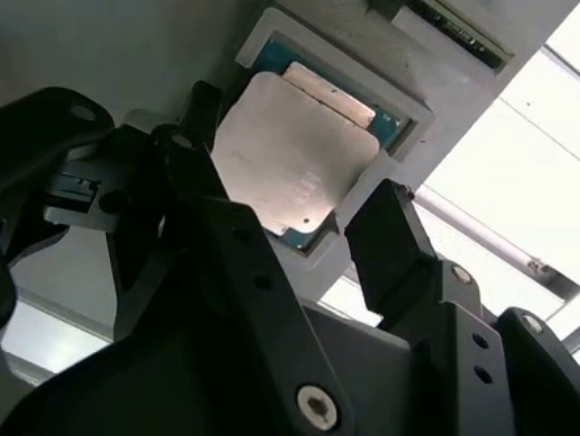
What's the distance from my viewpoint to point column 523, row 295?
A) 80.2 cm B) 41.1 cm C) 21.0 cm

C

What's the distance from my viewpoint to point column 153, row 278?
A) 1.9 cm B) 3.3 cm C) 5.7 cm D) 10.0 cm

D

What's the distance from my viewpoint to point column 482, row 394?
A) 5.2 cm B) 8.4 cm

B

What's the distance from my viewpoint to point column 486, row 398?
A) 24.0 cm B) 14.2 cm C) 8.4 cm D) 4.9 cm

C

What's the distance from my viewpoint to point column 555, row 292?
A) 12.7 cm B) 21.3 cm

B

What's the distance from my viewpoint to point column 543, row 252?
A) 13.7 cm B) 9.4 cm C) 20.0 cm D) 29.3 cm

C

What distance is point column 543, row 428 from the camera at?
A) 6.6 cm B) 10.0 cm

B

